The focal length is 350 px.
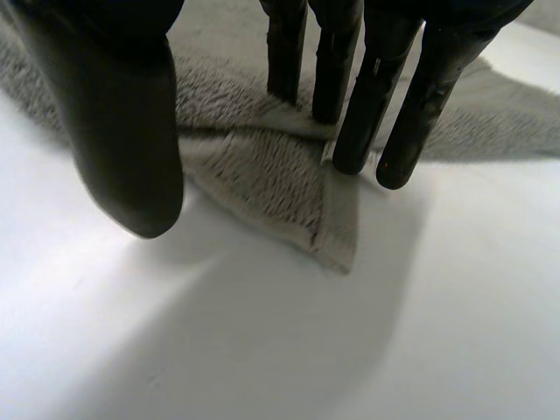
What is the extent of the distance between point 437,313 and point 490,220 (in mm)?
66

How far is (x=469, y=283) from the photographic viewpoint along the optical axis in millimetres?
138

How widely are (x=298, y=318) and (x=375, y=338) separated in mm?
27

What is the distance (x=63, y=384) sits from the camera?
9.0 cm

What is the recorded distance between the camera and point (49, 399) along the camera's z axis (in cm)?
8.7

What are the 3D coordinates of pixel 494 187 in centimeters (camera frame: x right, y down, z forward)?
(11.6, -1.0, 18.1)

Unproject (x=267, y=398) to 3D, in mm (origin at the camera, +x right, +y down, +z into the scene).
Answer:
(-3, 54, 97)

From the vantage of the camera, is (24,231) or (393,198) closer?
(24,231)

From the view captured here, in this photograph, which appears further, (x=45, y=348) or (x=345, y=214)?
(x=345, y=214)

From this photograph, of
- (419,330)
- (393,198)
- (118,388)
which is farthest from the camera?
(393,198)

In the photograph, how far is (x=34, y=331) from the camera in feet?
0.312

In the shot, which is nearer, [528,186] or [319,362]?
[319,362]

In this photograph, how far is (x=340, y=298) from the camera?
12.1cm

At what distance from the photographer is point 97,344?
97 mm

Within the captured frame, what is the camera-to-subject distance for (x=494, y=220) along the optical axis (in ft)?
0.542

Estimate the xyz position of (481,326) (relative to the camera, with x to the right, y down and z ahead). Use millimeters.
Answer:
(76, 44, 127)

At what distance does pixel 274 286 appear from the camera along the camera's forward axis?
0.389 feet

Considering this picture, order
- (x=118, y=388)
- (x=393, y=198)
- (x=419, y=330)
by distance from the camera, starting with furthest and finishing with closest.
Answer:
(x=393, y=198), (x=419, y=330), (x=118, y=388)

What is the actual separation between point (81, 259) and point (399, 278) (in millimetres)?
113

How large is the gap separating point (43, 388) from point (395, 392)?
0.326ft

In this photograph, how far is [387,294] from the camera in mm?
127

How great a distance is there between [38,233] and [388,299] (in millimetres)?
122

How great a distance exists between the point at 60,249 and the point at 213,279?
0.050 meters
